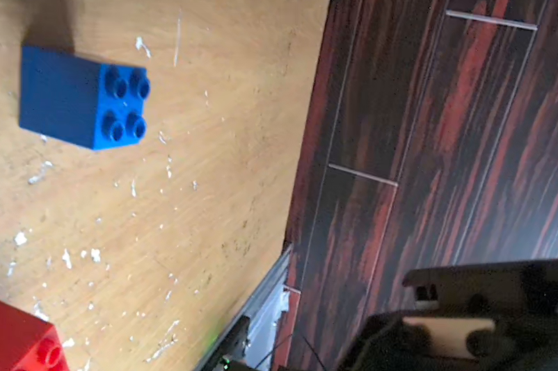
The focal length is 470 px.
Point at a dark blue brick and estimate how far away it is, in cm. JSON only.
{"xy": [83, 99], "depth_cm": 18.4}
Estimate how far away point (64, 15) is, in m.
0.206
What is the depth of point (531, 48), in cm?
61.4
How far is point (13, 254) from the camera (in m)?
0.217
